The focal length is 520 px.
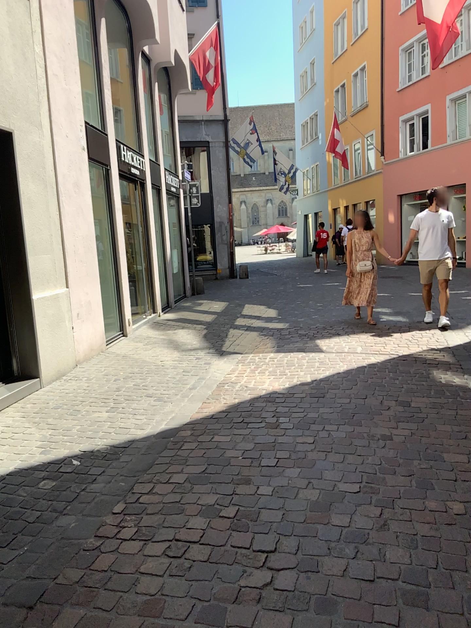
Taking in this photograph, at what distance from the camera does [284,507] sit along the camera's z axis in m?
2.56

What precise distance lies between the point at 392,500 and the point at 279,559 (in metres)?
0.73

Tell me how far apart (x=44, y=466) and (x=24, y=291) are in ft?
7.42

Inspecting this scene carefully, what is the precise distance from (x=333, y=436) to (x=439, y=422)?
2.57 feet

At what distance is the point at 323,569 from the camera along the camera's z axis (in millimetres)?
2100

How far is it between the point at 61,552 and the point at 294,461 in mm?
1350

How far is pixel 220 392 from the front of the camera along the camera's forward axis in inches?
194

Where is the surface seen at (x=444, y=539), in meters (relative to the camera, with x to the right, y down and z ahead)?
(0.90, 0.98, 2.27)

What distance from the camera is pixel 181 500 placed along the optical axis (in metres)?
2.71

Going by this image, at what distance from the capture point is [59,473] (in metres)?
3.12

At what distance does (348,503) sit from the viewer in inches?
102

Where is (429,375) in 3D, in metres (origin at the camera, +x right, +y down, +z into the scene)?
(1.74, 0.57, 4.72)

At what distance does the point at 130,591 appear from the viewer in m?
2.06

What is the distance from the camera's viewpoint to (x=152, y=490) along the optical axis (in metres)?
2.86

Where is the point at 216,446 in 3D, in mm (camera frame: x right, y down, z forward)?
(-133, 865, 3381)

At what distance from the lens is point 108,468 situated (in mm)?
3176
